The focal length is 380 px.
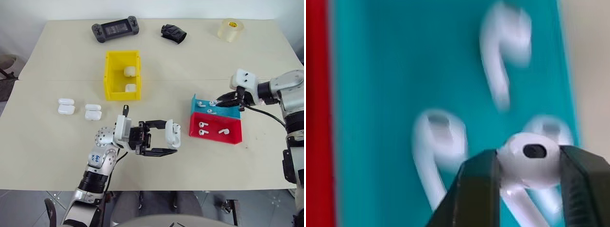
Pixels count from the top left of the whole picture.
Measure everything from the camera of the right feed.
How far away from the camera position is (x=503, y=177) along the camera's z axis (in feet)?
0.313

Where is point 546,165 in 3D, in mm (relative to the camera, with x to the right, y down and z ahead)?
(22, 13, 96)

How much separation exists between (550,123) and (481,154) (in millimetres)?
73

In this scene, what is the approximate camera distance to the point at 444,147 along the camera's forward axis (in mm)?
152

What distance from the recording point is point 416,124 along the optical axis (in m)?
0.162

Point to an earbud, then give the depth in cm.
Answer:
(526,161), 9.6 cm

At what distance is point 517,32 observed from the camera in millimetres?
162

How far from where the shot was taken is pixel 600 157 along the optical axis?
83 mm

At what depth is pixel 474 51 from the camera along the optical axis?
0.563 feet

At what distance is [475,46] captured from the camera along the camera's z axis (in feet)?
0.564

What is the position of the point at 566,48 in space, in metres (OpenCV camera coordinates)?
(0.049, -0.029, 0.170)

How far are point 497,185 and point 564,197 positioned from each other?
23 millimetres

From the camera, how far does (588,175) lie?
0.236 ft
